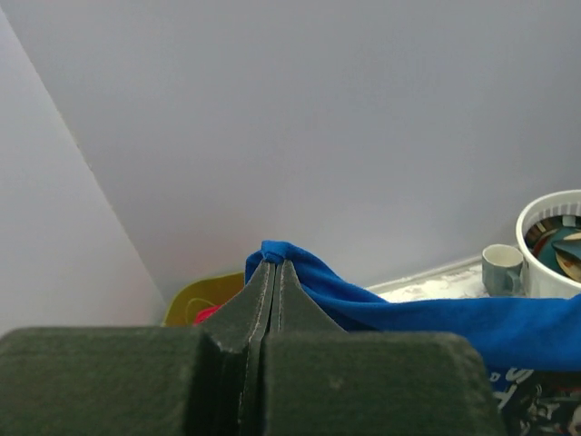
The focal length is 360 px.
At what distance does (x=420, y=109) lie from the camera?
78.0 cm

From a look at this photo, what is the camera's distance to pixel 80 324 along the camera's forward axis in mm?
552

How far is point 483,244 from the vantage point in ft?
3.235

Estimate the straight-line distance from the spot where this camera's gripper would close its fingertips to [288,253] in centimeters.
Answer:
0.9

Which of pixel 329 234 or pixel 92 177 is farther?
pixel 329 234

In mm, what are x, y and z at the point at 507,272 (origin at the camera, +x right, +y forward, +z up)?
(481, 788, -111)

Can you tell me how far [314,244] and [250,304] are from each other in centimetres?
81.0

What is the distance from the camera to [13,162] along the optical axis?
1.692 feet

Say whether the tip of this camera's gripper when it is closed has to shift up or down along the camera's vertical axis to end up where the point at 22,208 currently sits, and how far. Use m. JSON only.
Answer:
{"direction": "up", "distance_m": 0.039}

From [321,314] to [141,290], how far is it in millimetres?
812

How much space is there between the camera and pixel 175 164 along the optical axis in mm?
760

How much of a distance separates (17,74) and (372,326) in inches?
28.42

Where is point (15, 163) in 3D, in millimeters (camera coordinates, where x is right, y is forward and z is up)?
(-409, 519, 86)

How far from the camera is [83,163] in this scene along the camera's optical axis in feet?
2.357

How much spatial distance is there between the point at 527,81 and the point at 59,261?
3.269 feet

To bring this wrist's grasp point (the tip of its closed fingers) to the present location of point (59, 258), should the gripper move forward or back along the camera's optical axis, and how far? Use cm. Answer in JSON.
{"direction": "forward", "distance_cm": 39.9}

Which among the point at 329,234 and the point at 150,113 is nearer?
the point at 150,113

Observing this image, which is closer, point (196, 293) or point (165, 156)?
point (165, 156)

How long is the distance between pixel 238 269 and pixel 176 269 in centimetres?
15.2

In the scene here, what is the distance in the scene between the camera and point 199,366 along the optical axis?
0.040 m

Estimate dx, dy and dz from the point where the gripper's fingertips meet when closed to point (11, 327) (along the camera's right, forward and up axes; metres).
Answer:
(-0.333, 0.274, -0.108)

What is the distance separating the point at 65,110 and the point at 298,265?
73.1 cm

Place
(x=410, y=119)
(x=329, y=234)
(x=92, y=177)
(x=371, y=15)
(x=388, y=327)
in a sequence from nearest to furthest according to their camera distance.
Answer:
(x=388, y=327), (x=371, y=15), (x=92, y=177), (x=410, y=119), (x=329, y=234)

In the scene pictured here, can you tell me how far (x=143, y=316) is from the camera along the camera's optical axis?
0.782m

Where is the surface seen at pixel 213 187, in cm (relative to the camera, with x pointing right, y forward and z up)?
(-17.7, 79.5, 7.8)

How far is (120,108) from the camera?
27.32 inches

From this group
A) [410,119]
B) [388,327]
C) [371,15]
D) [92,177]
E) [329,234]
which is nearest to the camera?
[388,327]
